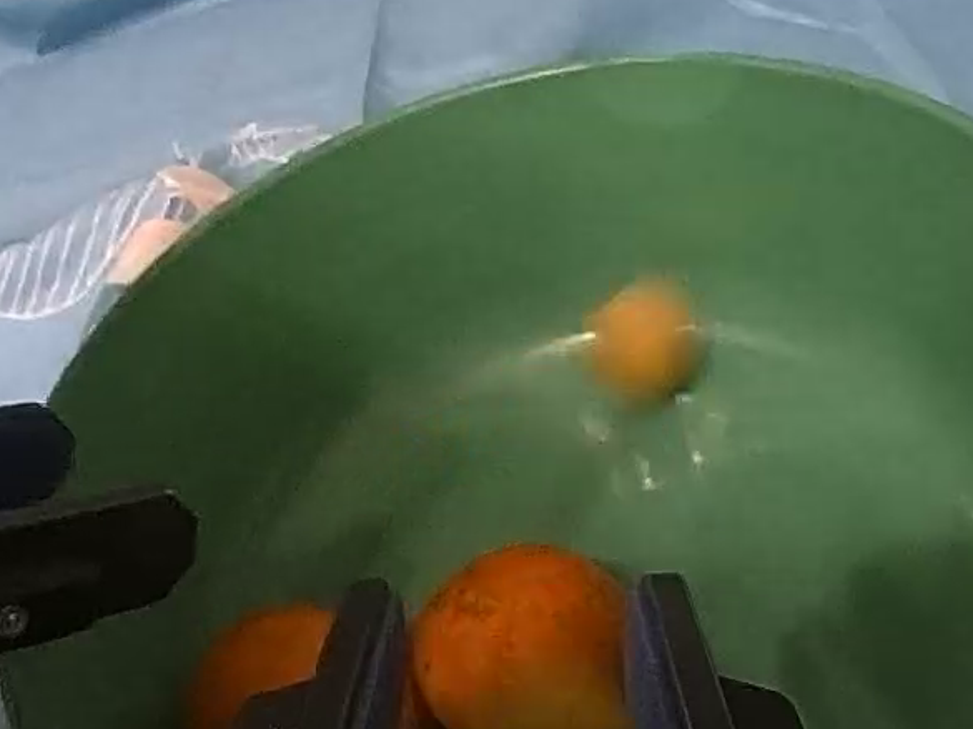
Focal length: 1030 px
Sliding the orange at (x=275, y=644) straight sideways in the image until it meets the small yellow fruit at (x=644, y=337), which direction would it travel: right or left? Right
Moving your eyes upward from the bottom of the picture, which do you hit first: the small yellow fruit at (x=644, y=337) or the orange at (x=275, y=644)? The orange
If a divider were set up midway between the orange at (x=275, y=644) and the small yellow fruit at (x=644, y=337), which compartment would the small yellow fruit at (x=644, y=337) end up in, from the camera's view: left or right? Right
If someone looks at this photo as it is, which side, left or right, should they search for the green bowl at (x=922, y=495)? Right
